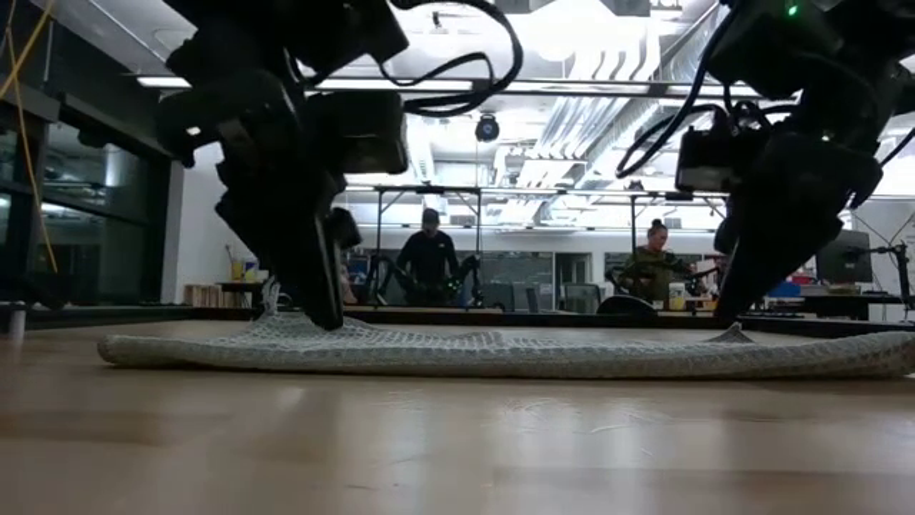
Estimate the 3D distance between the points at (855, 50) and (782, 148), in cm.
13.9
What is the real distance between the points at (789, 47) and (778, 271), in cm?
14.8
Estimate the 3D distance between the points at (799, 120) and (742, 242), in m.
0.095
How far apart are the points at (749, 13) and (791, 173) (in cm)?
12.8
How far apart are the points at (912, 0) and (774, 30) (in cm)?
9.0
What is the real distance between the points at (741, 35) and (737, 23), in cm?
2.0
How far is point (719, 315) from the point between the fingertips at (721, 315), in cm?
0.4
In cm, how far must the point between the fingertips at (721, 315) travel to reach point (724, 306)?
0.8
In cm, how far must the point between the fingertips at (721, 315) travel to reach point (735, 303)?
1.3
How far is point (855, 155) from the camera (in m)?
0.247
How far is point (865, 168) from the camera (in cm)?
24.4
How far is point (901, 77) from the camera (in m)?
0.314
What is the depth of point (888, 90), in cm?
31.2
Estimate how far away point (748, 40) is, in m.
0.312
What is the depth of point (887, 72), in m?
0.313
